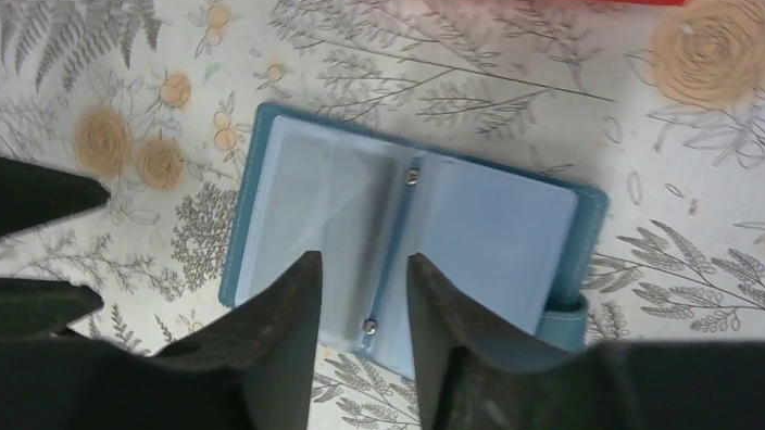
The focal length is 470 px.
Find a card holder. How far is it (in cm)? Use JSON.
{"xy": [356, 194], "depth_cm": 20.7}
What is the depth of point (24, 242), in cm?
28.3
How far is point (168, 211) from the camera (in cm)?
25.0
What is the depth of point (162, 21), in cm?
24.1
